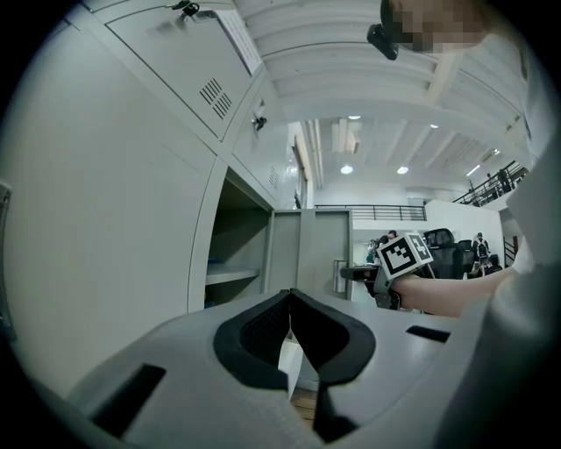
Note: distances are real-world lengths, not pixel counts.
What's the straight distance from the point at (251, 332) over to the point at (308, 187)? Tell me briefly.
About 6242 mm, straight-line.
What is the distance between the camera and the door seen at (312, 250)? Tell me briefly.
Approximately 392 mm.
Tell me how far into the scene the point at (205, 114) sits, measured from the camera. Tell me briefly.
Estimated at 154 mm.
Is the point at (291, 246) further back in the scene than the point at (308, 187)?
No
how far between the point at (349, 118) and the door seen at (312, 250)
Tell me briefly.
Just about 4631 mm.
